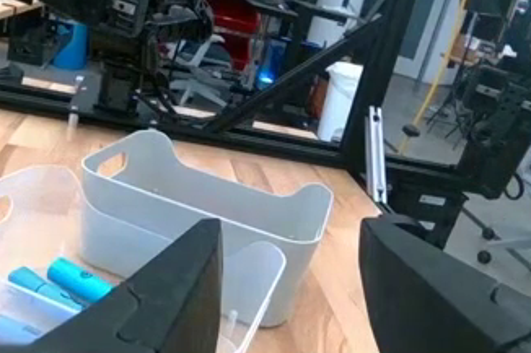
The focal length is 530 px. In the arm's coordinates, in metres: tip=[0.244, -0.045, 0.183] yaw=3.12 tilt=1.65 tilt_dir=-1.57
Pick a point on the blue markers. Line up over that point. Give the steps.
Blue markers: pixel (57, 277)
Where the gripper would land: below the image
Gap right in the image ~ -0.097 m
Gap up in the image ~ 0.204 m
Image right, in the arm's axes = (cos(yaw), sin(yaw)) = (cos(3.12), sin(3.12)) = (-1.000, 0.022)
Image up, in the arm's axes = (-sin(yaw), cos(yaw)) = (-0.022, -1.000)
Move = gap right * image right + gap up * image up = -0.097 * (-1.000, 0.022) + 0.204 * (-0.022, -1.000) = (0.093, -0.206) m
Goal = tip + move = (0.244, -0.045) + (0.093, -0.206) = (0.337, -0.251) m
Length of the move = sqrt(0.093**2 + (-0.206)**2) = 0.226 m
Already lined up (within 0.02 m)? 0.226 >= 0.02, so no
